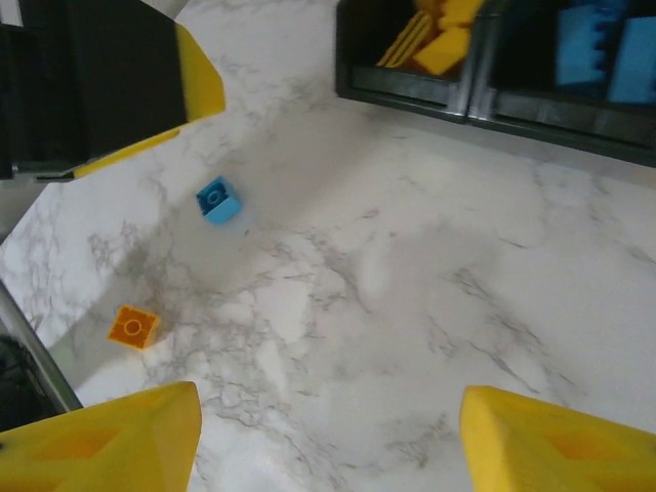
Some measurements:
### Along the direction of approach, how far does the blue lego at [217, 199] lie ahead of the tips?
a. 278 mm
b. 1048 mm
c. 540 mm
a. 278 mm

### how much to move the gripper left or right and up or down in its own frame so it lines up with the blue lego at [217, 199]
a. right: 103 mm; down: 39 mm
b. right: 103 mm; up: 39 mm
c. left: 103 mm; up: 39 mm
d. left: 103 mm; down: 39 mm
d. left: 103 mm; down: 39 mm

